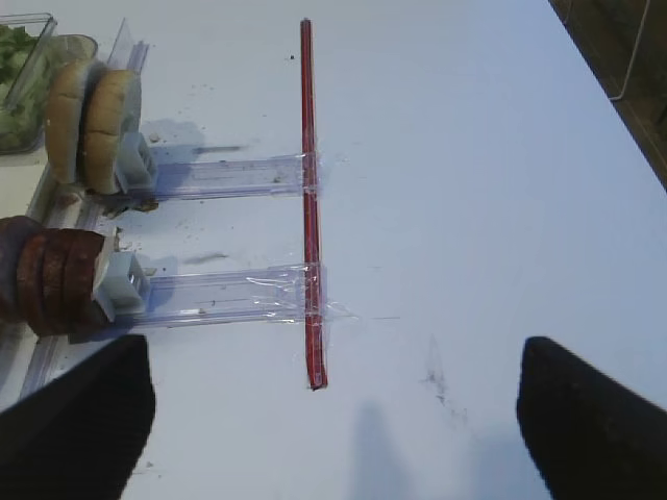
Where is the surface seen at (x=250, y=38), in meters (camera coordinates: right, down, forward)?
(-0.089, -0.203, 0.529)

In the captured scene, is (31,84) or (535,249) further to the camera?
(31,84)

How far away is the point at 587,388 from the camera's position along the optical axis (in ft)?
0.301

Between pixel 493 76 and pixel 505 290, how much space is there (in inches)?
9.34

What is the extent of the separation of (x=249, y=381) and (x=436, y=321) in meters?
0.122

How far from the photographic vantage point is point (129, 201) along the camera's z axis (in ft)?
1.291

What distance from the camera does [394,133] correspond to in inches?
17.19

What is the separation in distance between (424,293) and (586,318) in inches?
4.01

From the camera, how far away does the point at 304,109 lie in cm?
45.8

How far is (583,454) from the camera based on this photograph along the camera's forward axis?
9.2 centimetres

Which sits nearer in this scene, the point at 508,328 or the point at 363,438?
the point at 363,438

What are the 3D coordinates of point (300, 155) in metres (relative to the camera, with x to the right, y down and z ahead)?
(-0.030, -0.065, 0.422)

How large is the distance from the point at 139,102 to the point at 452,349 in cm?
28.7

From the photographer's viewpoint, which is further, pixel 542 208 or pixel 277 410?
pixel 542 208

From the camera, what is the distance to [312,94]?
47.1 centimetres

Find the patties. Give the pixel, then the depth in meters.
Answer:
[52, 282], 0.283 meters

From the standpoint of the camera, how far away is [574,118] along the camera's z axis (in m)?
0.444

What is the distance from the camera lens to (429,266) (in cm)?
35.3
